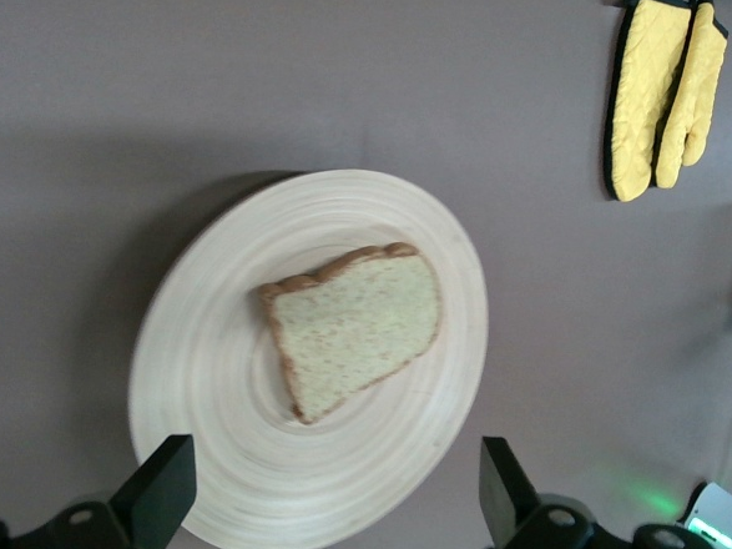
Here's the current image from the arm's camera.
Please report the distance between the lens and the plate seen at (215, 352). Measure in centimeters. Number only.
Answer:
33.0
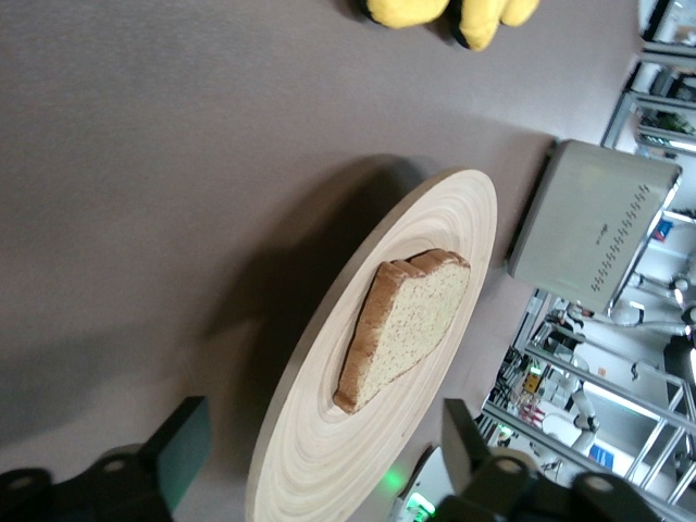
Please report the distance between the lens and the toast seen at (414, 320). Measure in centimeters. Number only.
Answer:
32.2
